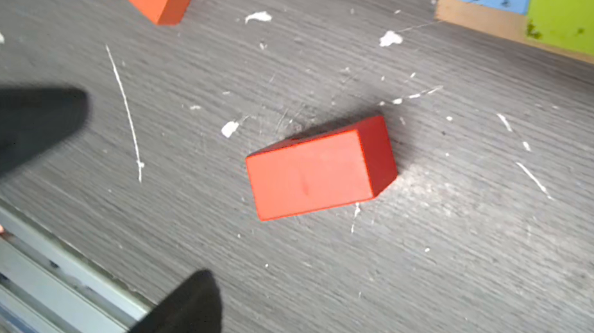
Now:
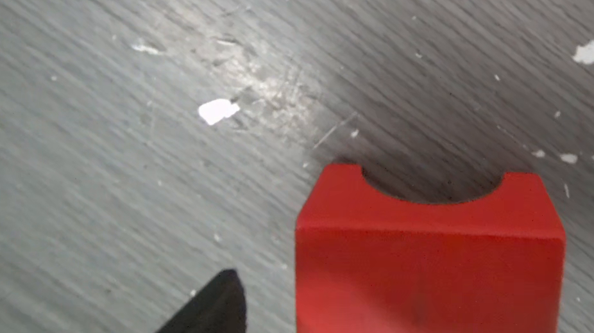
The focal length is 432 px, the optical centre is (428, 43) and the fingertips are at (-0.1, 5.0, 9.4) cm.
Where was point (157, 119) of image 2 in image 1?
[206, 141]
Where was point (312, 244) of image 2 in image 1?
[254, 168]
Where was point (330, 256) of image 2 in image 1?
[263, 170]
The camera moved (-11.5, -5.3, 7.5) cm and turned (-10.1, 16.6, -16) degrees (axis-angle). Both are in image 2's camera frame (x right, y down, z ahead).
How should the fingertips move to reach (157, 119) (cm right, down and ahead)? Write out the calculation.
In image 1: (206, 141)
Lens distortion: small
With the camera's turn undone = (206, 141) rotated by (10.1, -16.6, 16) degrees = (7, -21)
Parallax in x = 7 − 157 = -150 px
Pixels from centre = 7 − 428 = -421 px
Depth = (focal length × move right − pixels from centre × move ahead) ÷ parallax = (432 × (-11.5) − (-421) × 7.5) ÷ (-150) = (-4968 − (-3157.5)) ÷ (-150) = -1810.5 ÷ (-150) = 12.1 cm
Right of the camera = (x − centre x) × depth ÷ focal length = (157 − 428) × 12.1 ÷ 432 = -7.6 cm
Down from the camera = (y − centre y) × depth ÷ focal length = (119 − 43) × 12.1 ÷ 432 = 2.1 cm
Offset = (right, down, depth) − fingertips = (-7.6, 2.1, 12.1) − (-0.1, 5.0, 9.4) = (-7.5, -2.9, 2.7) cm
Is that point where the fingertips would close? no
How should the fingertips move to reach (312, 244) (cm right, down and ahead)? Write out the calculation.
In image 1: (254, 168)
Lens distortion: small
With the camera's turn undone = (254, 168) rotated by (10.1, -16.6, 16) degrees = (70, 25)
Parallax in x = 70 − 312 = -242 px
Pixels from centre = 70 − 428 = -358 px
Depth = (focal length × move right − pixels from centre × move ahead) ÷ parallax = (432 × (-11.5) − (-358) × 7.5) ÷ (-242) = (-4968 − (-2685)) ÷ (-242) = -2283 ÷ (-242) = 9.4 cm
Right of the camera ≈ -2.5 cm
Down from the camera ≈ 4.1 cm
Offset = (right, down, depth) − fingertips = (-2.5, 4.1, 9.4) − (-0.1, 5.0, 9.4) = (-2.4, -0.9, 0.0) cm
Is that point where the fingertips would close? maybe
